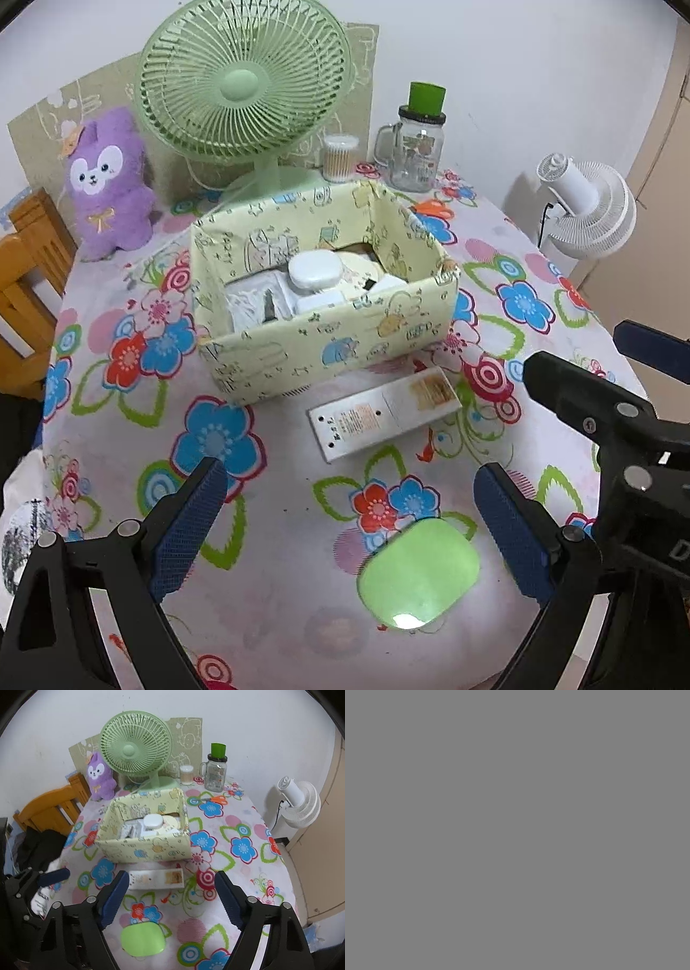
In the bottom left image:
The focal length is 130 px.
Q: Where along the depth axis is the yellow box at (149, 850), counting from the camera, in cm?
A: 26.6 cm
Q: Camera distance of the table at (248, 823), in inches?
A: 14.4 in
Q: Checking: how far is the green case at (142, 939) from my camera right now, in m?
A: 0.201 m
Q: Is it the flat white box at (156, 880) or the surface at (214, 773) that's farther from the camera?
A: the surface at (214, 773)
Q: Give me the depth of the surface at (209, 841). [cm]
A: 34.1 cm
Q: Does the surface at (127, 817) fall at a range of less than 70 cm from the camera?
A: yes
